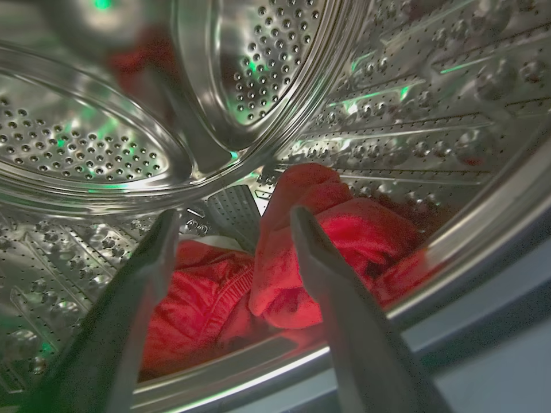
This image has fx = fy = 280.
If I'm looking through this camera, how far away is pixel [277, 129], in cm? 41.4cm
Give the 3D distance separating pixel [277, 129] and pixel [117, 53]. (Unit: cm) 22.3cm
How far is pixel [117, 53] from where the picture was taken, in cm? 27.7cm
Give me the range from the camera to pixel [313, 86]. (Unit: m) 0.398m
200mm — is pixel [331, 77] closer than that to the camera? No
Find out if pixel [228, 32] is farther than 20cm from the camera Yes
